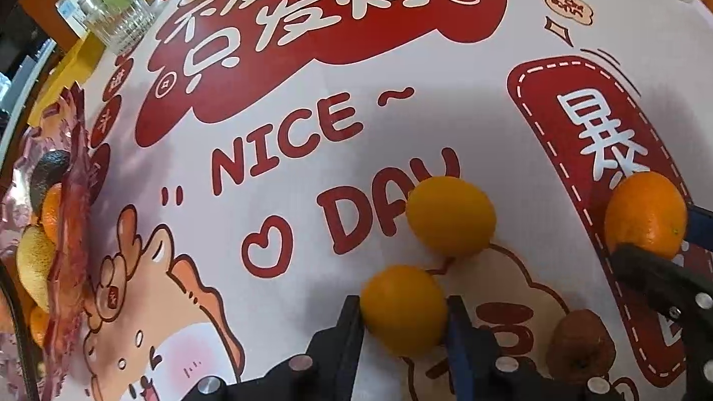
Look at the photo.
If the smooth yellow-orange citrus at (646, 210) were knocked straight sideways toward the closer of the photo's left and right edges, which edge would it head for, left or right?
right
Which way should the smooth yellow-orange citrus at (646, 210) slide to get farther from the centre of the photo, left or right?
right
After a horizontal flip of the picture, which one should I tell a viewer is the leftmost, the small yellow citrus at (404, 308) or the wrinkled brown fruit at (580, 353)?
the wrinkled brown fruit
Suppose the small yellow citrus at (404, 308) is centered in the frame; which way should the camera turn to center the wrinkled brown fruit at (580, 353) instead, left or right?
right
